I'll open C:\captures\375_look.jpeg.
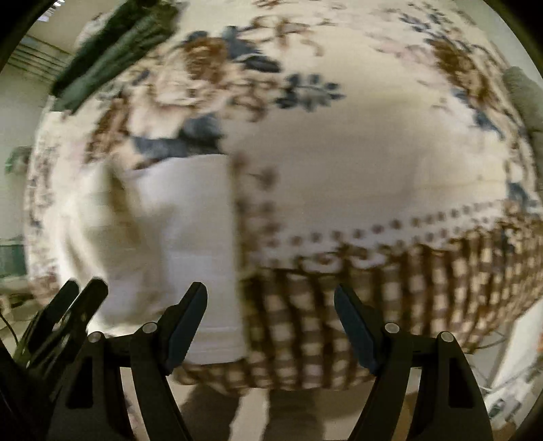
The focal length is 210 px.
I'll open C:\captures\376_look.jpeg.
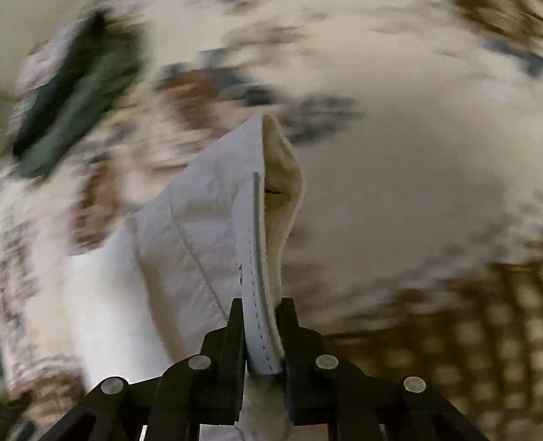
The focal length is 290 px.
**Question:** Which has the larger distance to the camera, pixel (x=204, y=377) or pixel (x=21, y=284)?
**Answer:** Pixel (x=21, y=284).

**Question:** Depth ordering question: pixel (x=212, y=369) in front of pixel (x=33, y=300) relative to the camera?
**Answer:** Yep.

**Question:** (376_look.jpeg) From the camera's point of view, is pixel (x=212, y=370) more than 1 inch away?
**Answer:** Yep.

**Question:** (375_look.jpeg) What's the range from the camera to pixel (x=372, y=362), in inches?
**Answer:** 2.4 inches.

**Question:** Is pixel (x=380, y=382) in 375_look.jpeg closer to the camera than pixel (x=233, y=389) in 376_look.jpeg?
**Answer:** Yep.

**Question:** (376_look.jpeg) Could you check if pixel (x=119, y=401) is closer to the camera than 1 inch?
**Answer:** Nope.

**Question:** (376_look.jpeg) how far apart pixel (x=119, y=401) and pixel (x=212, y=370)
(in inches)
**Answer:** 1.1 inches.

